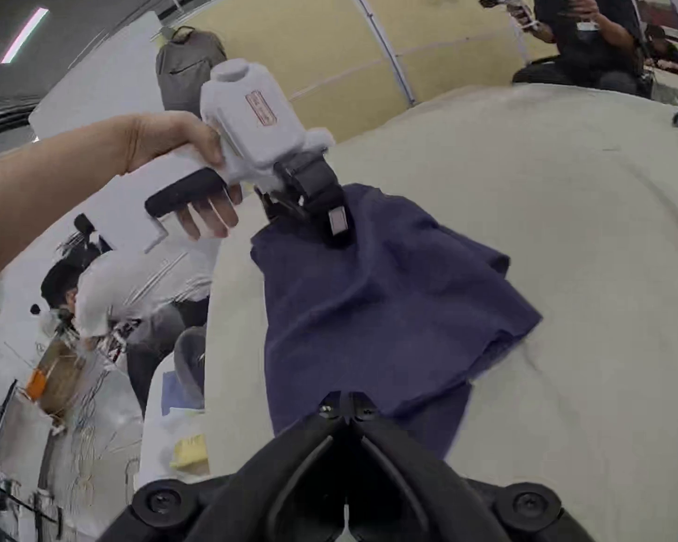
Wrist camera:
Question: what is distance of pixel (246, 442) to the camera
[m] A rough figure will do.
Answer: Pixel (246, 442) has a depth from the camera of 0.20 m.

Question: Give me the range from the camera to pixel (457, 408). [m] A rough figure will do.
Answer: Relative to the camera, pixel (457, 408) sits at a depth of 0.14 m.

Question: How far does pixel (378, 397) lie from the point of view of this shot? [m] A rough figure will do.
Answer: Pixel (378, 397) sits 0.16 m from the camera.

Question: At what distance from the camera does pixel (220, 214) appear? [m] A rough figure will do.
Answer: The depth of pixel (220, 214) is 0.22 m.

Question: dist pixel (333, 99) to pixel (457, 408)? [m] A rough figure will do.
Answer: The direct distance between pixel (333, 99) and pixel (457, 408) works out to 1.34 m.

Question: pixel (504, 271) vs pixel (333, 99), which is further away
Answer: Of pixel (504, 271) and pixel (333, 99), the one with the larger depth is pixel (333, 99).

